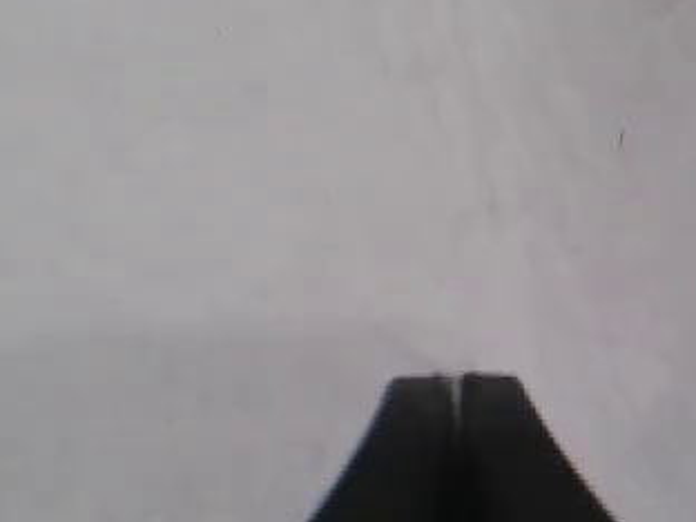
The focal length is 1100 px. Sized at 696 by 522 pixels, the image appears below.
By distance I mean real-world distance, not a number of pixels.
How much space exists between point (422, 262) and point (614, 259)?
43 mm

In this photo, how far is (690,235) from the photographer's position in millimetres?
241

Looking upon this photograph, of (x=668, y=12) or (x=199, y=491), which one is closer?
(x=199, y=491)

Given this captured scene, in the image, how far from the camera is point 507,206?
0.777 ft

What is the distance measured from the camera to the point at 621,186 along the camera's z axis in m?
0.245

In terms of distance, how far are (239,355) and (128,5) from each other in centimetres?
8.9

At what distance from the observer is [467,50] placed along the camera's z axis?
0.258 metres

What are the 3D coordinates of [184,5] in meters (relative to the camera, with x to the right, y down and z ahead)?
(-0.037, -0.058, 0.252)

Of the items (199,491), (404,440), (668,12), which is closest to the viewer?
(404,440)

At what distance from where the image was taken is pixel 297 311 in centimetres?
21.8

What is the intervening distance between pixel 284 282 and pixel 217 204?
2.2cm

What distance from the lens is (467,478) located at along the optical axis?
0.105 m

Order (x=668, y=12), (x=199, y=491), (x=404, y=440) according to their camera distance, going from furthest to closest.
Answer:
1. (x=668, y=12)
2. (x=199, y=491)
3. (x=404, y=440)

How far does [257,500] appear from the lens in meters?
0.199

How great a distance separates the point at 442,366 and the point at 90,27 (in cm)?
10.8

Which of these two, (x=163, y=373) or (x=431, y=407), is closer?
(x=431, y=407)

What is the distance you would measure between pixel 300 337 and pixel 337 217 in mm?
28

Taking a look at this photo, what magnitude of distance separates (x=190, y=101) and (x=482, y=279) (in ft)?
0.241

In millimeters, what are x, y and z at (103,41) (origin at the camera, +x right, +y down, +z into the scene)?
(-53, -48, 243)

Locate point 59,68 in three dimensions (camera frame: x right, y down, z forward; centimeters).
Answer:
(-6.1, -4.1, 23.8)

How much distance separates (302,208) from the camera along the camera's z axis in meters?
0.229

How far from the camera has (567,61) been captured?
0.859ft
